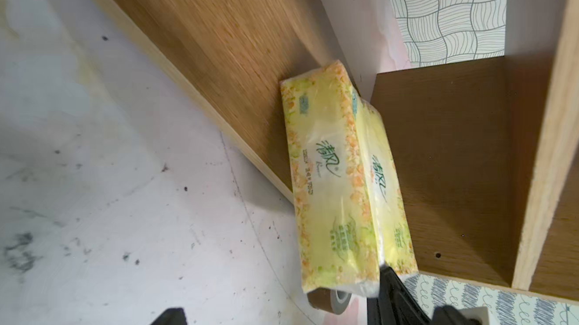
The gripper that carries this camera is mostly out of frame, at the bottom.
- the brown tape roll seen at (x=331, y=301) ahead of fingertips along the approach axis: 122 millimetres
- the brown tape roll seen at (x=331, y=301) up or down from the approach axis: Down
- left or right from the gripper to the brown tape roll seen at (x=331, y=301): Right
